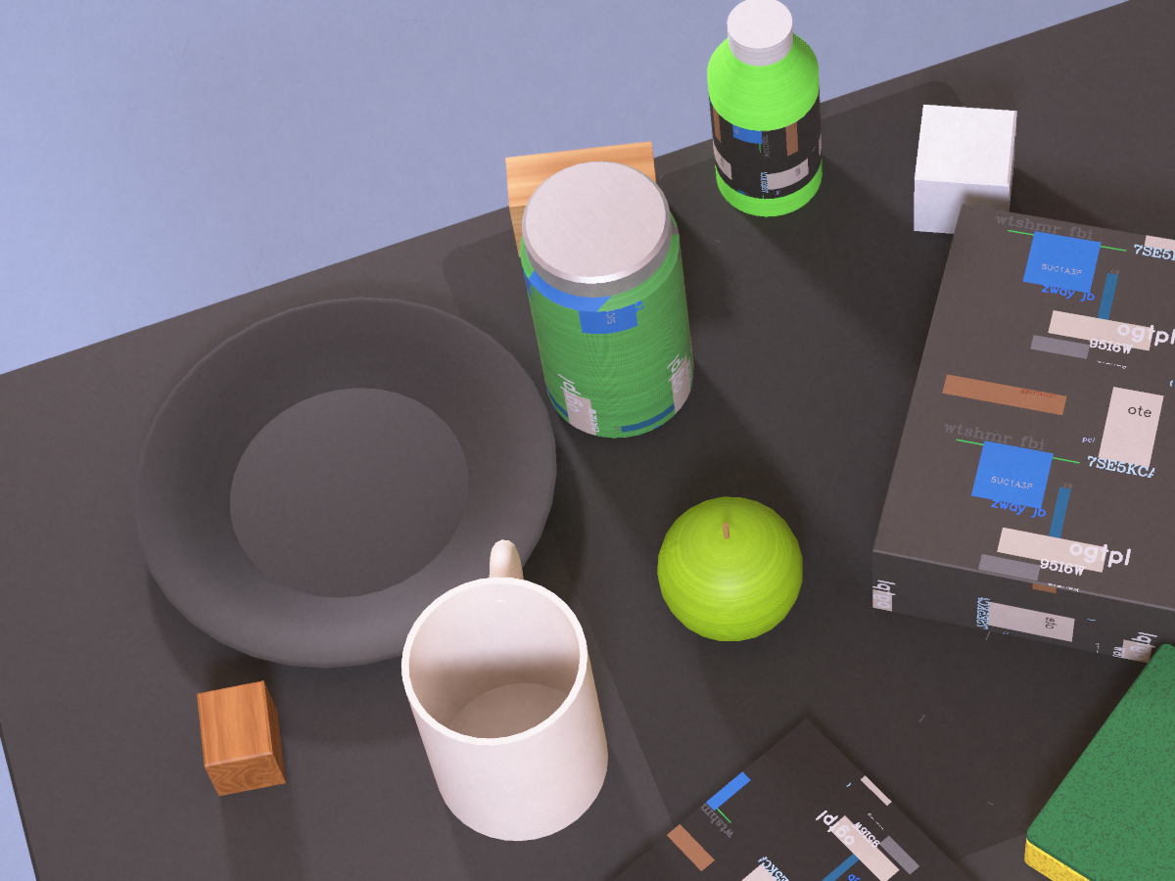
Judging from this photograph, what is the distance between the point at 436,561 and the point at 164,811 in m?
0.167

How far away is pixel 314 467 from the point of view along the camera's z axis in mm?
1332

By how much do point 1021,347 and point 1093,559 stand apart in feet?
0.367

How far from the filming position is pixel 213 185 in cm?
250.2

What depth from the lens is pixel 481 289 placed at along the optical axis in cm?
138.0

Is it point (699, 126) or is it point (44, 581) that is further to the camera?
point (699, 126)

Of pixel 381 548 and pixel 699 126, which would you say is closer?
pixel 381 548

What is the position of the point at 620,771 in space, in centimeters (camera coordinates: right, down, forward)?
(1.4, 14.6, 124.2)

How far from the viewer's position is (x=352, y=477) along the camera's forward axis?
52.25 inches

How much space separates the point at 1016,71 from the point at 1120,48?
5.4cm

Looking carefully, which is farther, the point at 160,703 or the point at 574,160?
the point at 574,160

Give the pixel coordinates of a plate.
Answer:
(340,478)

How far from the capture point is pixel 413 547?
4.280 ft

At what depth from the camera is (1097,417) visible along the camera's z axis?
124.8cm

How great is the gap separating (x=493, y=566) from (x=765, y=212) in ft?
0.908

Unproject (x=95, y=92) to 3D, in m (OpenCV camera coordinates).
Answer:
(-0.448, -0.317, 2.569)

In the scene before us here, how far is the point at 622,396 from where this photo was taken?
1292 millimetres

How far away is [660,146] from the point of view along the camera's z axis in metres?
2.479

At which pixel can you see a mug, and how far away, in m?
(506,687), 1.264 m
